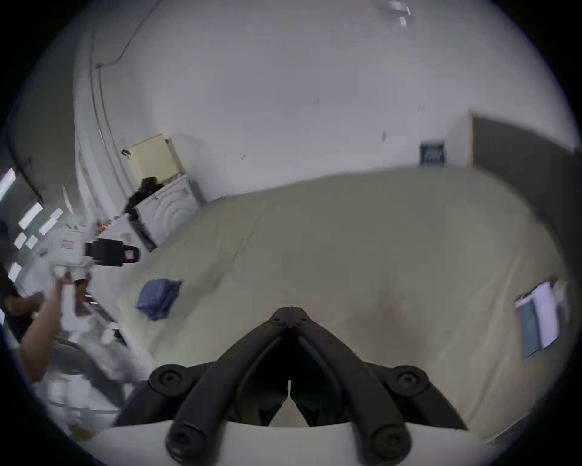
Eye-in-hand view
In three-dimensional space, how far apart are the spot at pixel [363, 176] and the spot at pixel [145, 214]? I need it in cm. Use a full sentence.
Measured point to point, the spot at pixel [363, 176] and the spot at pixel [145, 214] are 148.8 centimeters apart.
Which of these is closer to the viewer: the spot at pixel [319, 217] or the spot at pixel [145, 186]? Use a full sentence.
Between the spot at pixel [319, 217] and the spot at pixel [145, 186], the one that comes first in depth is the spot at pixel [319, 217].
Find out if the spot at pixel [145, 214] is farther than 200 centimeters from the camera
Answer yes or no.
No
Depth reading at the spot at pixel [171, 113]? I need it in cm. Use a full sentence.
In camera coordinates, the spot at pixel [171, 113] has a depth of 108.8 centimeters.
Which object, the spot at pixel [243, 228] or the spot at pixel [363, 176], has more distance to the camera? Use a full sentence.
As for the spot at pixel [243, 228] and the spot at pixel [363, 176], the farther away is the spot at pixel [363, 176].
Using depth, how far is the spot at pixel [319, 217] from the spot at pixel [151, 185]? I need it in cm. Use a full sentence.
The 3D distance between the spot at pixel [319, 217] and the spot at pixel [151, 185] comes to 133.4 centimeters.
